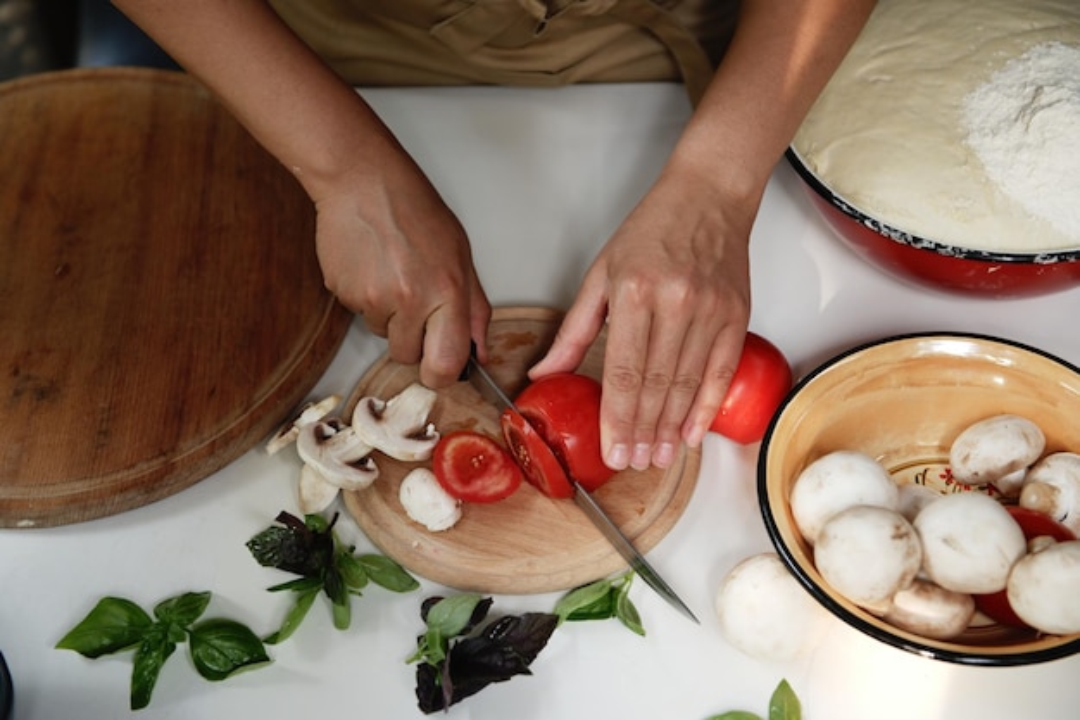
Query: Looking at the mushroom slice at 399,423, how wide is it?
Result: 4.2cm.
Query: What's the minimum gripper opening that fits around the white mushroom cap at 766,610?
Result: 5.9cm.
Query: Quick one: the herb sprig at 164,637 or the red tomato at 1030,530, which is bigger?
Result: The herb sprig.
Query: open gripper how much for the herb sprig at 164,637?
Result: 6.0cm.
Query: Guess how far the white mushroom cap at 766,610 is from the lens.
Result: 96.2cm.
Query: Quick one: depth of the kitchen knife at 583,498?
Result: 100.3cm.
